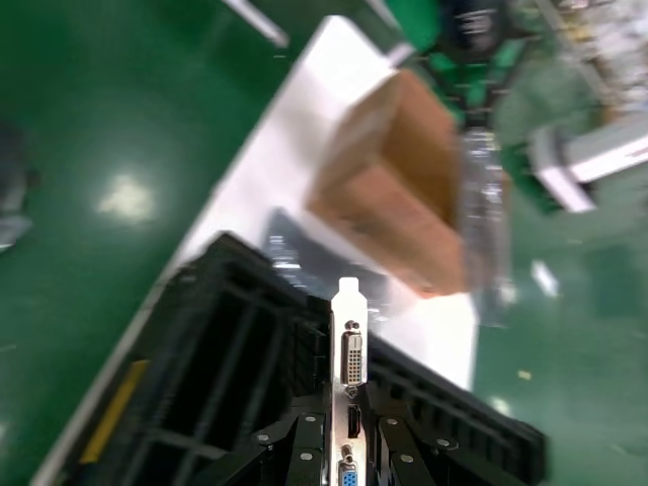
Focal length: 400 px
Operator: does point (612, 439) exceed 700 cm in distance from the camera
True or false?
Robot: false
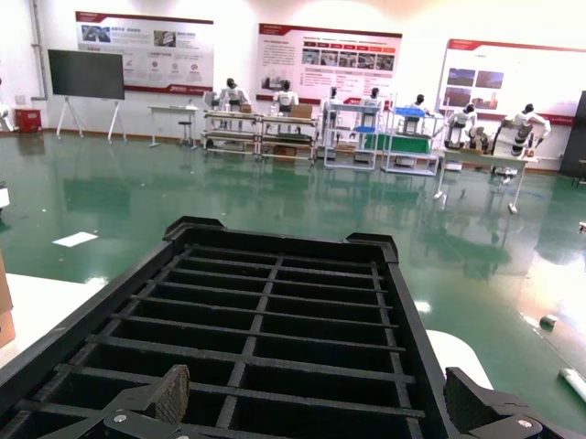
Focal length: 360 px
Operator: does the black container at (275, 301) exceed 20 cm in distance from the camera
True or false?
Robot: true
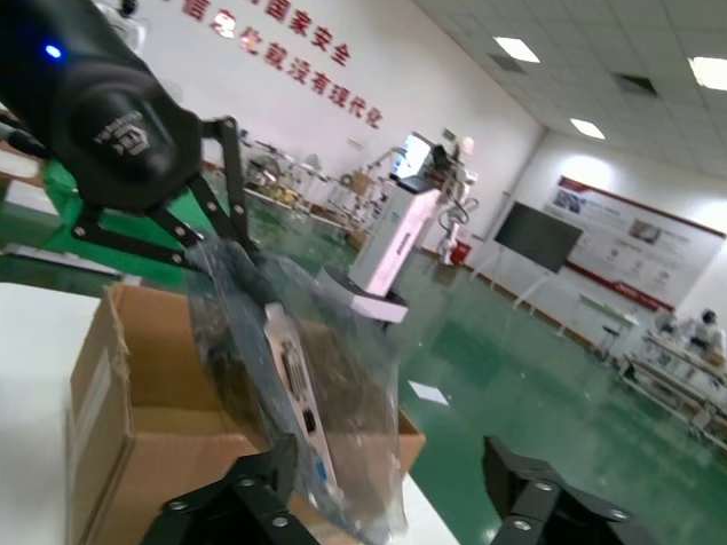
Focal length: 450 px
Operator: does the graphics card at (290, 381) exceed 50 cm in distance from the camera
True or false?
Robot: false
